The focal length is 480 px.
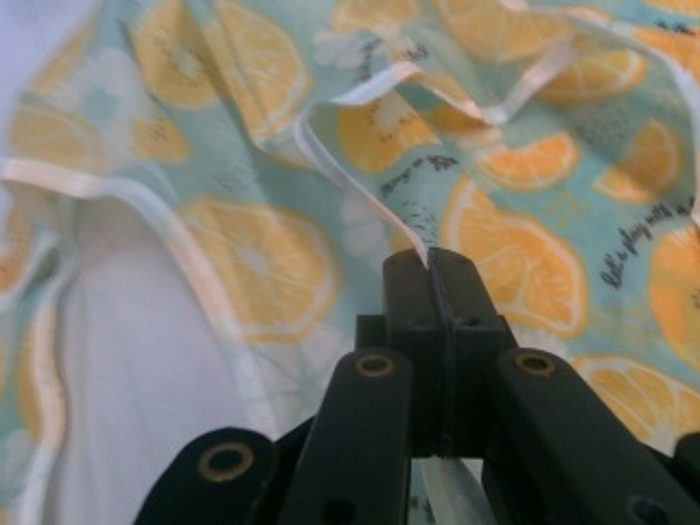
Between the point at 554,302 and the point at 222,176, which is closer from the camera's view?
the point at 554,302

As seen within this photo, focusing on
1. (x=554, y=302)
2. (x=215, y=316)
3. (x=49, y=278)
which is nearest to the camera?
(x=554, y=302)

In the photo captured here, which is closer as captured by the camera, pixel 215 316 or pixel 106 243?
pixel 215 316

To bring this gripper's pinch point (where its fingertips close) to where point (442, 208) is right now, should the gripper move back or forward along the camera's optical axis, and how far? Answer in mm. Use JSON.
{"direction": "forward", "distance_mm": 29}

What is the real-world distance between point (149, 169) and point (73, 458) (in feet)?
0.308

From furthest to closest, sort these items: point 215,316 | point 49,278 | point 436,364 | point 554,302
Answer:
point 49,278, point 215,316, point 554,302, point 436,364

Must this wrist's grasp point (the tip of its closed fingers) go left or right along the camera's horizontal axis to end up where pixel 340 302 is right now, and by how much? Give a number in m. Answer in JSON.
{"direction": "left", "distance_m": 0.019}

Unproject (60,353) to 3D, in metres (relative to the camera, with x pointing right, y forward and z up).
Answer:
(-0.092, 0.157, -0.029)

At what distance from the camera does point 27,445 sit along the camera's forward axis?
14.6cm

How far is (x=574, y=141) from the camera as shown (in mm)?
155

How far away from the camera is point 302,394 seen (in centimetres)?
12.5

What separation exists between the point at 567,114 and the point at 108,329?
16.8cm

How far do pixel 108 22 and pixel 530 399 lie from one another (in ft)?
0.692

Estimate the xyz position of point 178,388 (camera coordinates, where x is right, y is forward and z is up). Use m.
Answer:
(-0.051, 0.145, -0.038)

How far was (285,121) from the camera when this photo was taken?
0.169 m

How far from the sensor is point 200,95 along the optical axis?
0.599 feet

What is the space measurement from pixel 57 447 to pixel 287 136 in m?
0.119

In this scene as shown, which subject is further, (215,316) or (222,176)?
(222,176)

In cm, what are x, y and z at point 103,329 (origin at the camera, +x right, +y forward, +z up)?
(-7.9, 15.8, -2.2)

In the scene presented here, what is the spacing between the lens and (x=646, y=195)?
5.38 inches

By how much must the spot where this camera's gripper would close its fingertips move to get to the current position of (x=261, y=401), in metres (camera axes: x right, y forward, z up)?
(-0.039, 0.012, -0.029)

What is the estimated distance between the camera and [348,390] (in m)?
0.068

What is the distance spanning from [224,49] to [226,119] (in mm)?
29

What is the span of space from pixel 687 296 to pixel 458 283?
0.215 feet

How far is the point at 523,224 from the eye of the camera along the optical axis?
0.137 m

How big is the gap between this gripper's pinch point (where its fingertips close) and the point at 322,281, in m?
0.043

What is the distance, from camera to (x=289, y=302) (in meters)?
0.143
